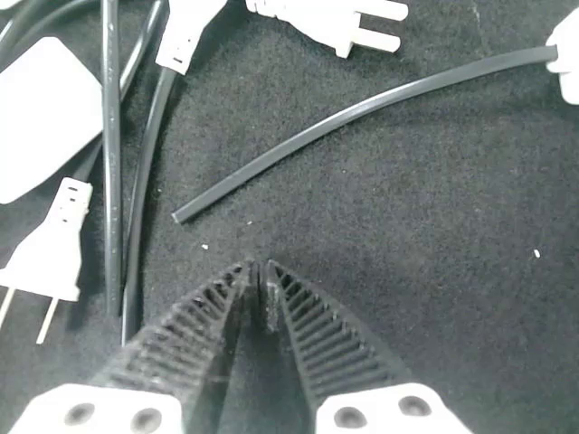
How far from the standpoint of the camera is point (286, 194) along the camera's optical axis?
139mm

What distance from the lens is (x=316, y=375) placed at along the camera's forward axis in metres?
0.084

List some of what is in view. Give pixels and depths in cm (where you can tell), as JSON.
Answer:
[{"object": "smooth black cable", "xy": [361, 108]}, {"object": "white plastic two-prong plug", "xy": [56, 257], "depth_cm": 13.2}]

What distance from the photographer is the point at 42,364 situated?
0.137m

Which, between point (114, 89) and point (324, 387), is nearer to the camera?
point (324, 387)

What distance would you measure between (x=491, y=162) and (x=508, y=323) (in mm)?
53

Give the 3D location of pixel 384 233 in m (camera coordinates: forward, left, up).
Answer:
(0.137, -0.029, -0.006)

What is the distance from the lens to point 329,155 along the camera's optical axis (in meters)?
0.140

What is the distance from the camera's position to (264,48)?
0.472ft

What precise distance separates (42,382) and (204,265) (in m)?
0.066

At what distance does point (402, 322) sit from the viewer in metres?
0.135

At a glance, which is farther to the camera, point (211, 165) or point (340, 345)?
point (211, 165)

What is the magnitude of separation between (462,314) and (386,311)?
25 millimetres

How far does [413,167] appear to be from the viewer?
139mm

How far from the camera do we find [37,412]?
2.81 inches

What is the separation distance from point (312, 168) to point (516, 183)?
0.068 meters

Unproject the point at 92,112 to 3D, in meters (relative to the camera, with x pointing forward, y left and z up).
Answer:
(0.134, 0.067, 0.034)
